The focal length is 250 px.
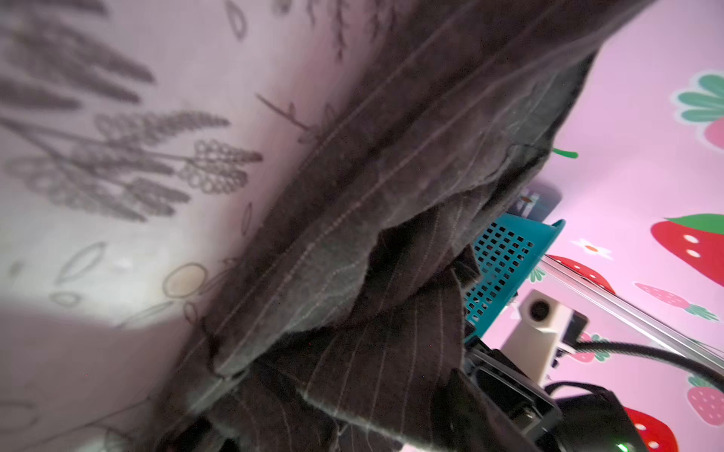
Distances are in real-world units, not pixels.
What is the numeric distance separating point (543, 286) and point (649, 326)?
0.639 feet

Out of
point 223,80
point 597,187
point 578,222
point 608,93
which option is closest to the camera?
point 223,80

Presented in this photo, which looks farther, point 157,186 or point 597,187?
point 597,187

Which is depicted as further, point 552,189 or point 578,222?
point 578,222

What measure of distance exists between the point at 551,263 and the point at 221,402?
29.28 inches

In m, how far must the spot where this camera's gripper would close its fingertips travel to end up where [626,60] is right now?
0.22

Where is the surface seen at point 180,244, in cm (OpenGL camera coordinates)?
(-3.6, -0.2, -5.3)

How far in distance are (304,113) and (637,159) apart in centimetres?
29.3

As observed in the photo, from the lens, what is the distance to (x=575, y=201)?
328 mm

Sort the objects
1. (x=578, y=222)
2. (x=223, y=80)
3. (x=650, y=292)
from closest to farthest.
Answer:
(x=223, y=80)
(x=578, y=222)
(x=650, y=292)

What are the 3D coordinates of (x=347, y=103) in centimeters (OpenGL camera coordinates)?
(-0.1, 3.0, -6.2)

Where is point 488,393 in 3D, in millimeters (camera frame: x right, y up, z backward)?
(117, -129, -219)

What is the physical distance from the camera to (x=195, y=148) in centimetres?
4.6

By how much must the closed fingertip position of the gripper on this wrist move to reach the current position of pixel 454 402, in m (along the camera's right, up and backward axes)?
(0.035, -0.003, 0.007)

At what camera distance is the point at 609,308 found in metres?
0.56

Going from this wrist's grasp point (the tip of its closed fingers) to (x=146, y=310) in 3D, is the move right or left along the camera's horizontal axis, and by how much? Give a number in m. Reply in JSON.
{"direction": "left", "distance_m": 0.043}

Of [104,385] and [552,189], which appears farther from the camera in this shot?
[552,189]

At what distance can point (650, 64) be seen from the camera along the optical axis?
0.14 metres

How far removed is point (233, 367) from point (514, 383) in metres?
0.24

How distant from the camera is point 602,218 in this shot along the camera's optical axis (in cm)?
32.9

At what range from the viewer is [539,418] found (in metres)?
0.20

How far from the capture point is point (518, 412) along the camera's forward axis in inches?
8.14

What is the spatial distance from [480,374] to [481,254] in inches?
7.80

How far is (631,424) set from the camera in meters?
0.21

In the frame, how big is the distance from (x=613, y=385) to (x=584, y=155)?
0.60m

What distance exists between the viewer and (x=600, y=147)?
0.22 m

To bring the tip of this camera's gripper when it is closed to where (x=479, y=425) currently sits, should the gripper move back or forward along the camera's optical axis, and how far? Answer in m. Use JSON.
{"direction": "back", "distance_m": 0.018}
